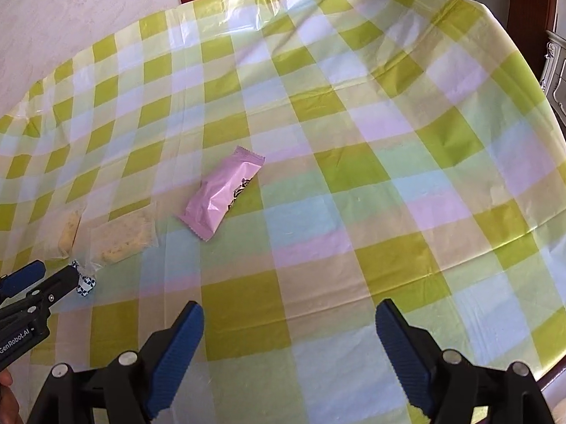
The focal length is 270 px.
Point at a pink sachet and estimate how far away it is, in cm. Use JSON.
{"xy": [223, 192], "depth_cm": 20.5}
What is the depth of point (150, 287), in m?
0.185
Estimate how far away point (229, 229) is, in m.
0.207
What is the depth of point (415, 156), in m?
0.227
